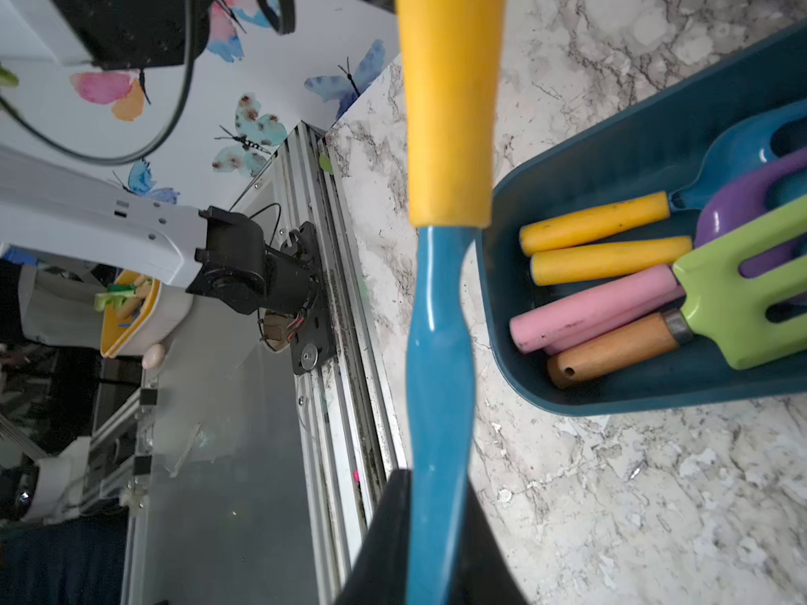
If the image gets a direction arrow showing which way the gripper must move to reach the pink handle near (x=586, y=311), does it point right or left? right
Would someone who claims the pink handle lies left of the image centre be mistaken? yes
